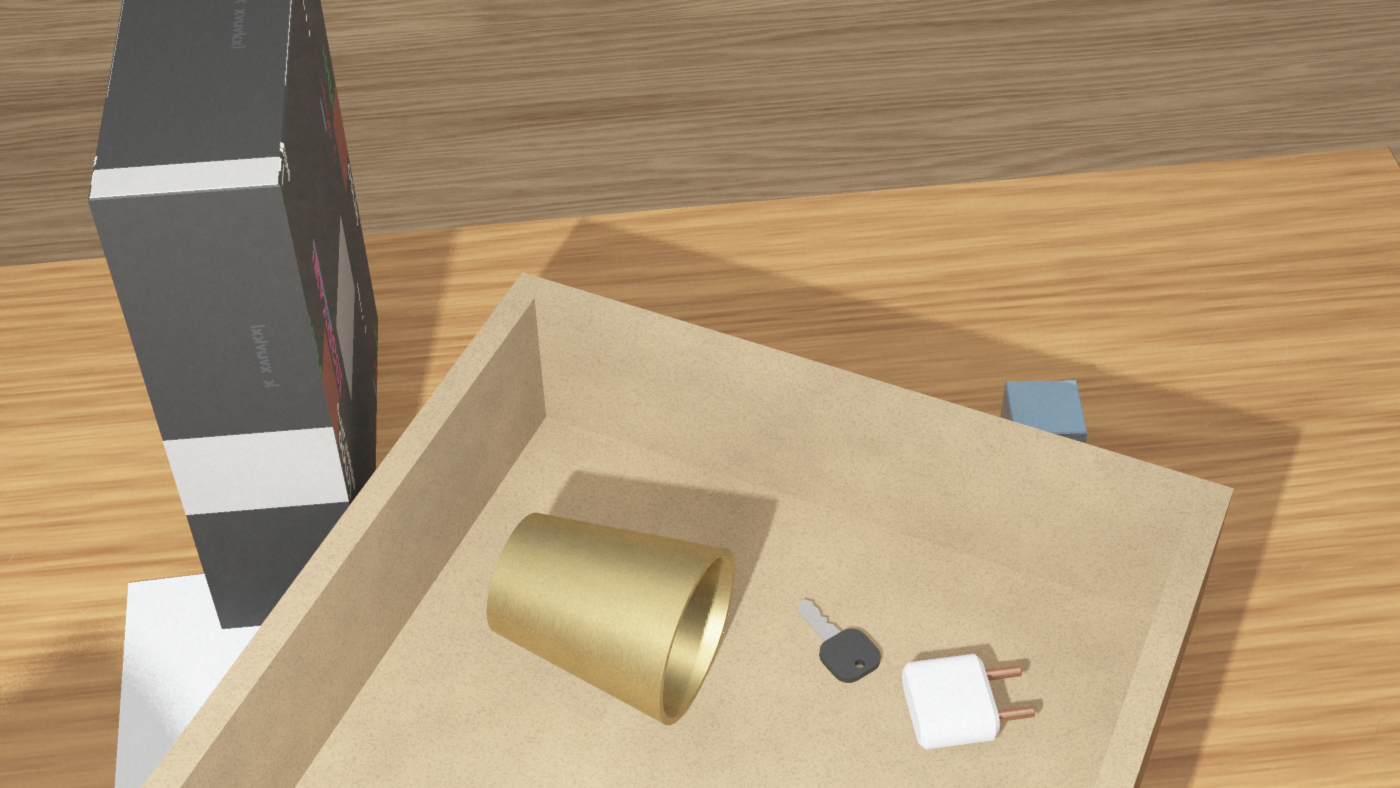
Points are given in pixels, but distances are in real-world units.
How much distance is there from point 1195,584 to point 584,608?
0.220 meters

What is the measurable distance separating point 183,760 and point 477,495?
19.5cm

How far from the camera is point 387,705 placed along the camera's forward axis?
753 mm

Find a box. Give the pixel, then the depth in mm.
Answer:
(241, 278), 646 mm

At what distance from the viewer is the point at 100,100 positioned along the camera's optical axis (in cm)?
239.8

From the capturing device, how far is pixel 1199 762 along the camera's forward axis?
736 millimetres

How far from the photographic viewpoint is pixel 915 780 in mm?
728

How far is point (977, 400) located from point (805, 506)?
10.1cm

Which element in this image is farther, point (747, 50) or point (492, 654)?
point (747, 50)

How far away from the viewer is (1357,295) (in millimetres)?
910

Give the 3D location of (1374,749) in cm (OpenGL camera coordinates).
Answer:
(25.5, -13.5, -73.9)

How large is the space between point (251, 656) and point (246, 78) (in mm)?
200

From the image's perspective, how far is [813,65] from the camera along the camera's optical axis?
2.433 m

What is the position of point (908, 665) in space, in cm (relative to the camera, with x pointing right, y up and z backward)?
(8.0, -10.4, -74.6)

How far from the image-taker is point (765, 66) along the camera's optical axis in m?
2.432

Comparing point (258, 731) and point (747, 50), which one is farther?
point (747, 50)

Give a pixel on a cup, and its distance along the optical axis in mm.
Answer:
(615, 607), 709 mm

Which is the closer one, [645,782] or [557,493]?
[645,782]

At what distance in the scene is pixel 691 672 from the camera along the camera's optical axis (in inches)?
29.83
